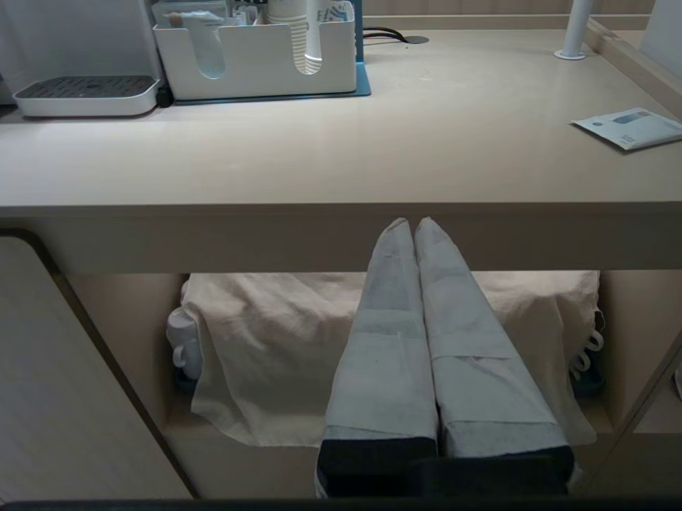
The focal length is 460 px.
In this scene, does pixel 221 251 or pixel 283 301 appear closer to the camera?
pixel 221 251

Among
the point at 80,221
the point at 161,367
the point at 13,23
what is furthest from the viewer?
the point at 161,367

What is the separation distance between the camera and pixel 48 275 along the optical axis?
582mm

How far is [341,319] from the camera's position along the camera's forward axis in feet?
2.598

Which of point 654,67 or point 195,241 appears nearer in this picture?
point 195,241

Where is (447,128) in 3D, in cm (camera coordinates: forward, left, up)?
(61.7, -14.3, 17.2)

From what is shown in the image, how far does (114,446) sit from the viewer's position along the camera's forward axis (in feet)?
2.815

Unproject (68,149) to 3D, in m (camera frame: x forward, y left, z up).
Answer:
(0.620, 0.349, 0.136)

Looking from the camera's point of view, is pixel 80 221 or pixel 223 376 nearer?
pixel 80 221

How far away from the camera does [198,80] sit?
69.6cm

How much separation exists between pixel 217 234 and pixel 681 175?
52.9 centimetres

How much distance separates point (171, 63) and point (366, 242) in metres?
0.409

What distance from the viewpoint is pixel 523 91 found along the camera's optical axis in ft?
2.314

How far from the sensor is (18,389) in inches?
29.36

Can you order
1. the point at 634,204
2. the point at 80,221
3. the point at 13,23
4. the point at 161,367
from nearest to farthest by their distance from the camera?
1. the point at 634,204
2. the point at 80,221
3. the point at 13,23
4. the point at 161,367

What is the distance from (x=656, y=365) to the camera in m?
0.666

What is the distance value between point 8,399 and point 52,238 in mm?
378

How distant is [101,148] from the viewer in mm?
618

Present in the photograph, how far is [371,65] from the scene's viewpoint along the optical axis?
2.705 feet

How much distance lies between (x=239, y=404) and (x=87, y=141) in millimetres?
495

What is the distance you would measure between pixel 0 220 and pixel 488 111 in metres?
0.624

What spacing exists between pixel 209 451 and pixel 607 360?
0.753m

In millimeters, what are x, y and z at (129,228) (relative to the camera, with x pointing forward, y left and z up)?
(533, 235, 29)
